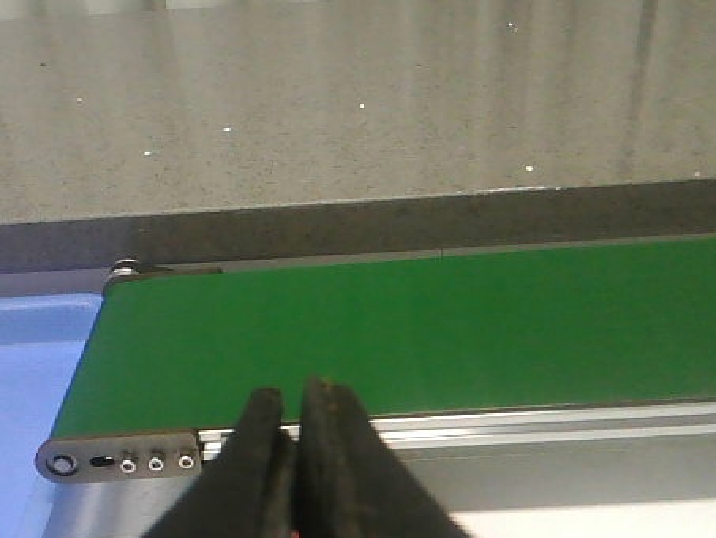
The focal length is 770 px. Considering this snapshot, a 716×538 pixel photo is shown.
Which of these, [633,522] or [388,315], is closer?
[633,522]

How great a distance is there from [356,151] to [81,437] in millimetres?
326

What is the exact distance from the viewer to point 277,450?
0.101 metres

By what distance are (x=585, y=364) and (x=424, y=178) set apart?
0.662 feet

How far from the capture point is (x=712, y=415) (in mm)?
397

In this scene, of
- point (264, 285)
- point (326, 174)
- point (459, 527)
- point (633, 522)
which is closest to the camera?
point (459, 527)

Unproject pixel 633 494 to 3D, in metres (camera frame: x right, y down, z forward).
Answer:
(0.148, 0.122, 0.435)

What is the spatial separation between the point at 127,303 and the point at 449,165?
0.256m

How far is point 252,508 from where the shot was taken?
3.13 inches

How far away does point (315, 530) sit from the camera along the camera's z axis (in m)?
0.094

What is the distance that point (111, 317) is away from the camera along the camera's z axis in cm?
47.2

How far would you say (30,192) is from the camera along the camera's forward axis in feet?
1.888

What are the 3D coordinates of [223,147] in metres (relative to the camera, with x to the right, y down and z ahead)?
(-0.111, -0.100, 0.636)

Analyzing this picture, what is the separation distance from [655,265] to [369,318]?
18.4cm

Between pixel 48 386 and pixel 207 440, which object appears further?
pixel 48 386

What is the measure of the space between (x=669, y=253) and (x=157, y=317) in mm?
324

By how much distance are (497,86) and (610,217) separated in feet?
0.743

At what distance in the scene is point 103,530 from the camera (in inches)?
16.39

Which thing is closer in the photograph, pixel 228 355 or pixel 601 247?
pixel 228 355

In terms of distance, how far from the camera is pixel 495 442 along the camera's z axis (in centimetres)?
39.7

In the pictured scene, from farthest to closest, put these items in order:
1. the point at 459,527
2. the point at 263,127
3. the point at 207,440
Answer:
the point at 263,127, the point at 207,440, the point at 459,527

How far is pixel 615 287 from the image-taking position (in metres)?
0.479

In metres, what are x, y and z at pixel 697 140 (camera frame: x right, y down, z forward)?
(0.253, -0.096, 0.602)
